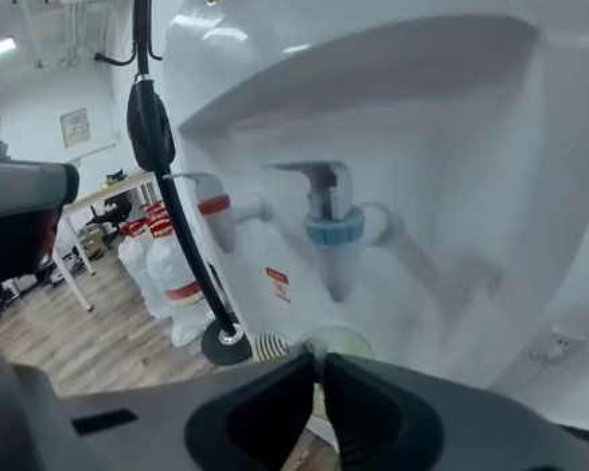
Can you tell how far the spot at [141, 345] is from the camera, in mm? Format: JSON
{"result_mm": 904}
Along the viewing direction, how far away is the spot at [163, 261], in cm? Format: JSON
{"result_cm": 77.2}
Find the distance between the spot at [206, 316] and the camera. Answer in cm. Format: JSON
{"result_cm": 89.5}
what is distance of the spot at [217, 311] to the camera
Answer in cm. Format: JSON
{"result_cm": 70.0}
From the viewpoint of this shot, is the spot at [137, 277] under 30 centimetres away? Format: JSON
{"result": false}
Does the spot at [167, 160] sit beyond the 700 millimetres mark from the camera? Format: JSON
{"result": false}
